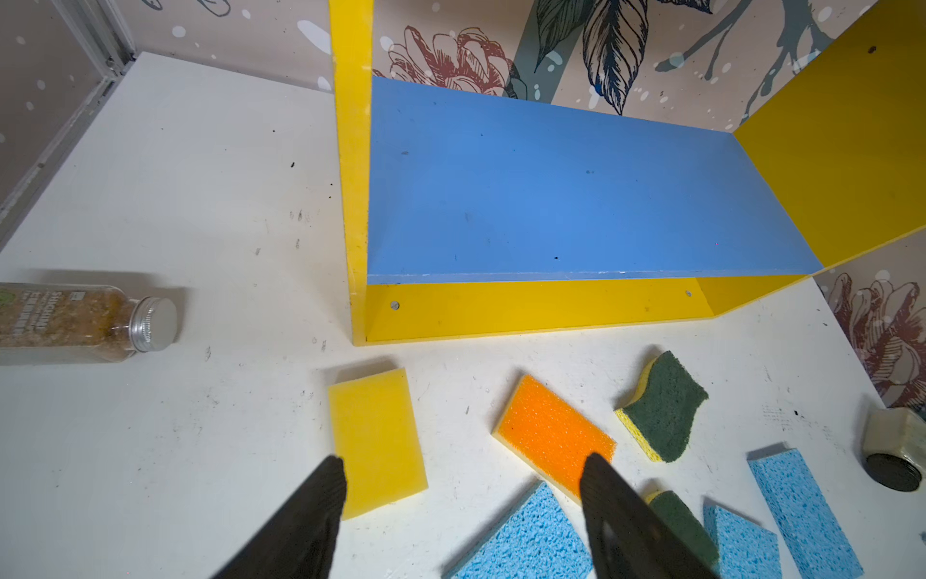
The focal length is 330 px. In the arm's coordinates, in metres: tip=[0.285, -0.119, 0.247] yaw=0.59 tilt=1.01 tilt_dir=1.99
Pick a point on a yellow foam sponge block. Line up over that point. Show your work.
Yellow foam sponge block: at (377, 447)
Spot straight below the gripper: (391, 478)
Gap right in the picture: about -0.013 m
Gap up in the picture: about 0.022 m
Picture right, in the arm's axes = (cos(yaw), sin(yaw)) = (cos(0.59), sin(0.59)) = (0.831, 0.556)
Picture up, in the arm's axes = (-sin(yaw), cos(yaw)) = (-0.556, 0.831)
Move = gap right * picture right + gap up * picture up = -0.013 * (0.831, 0.556) + 0.022 * (-0.556, 0.831) = (-0.023, 0.011) m
Goal = tip + move = (0.285, -0.119) + (-0.023, 0.011) = (0.262, -0.108) m
Length of the move = sqrt((-0.023)^2 + 0.011^2) = 0.025 m
Lined up before moving (within 0.02 m)? 0.025 >= 0.02, so no
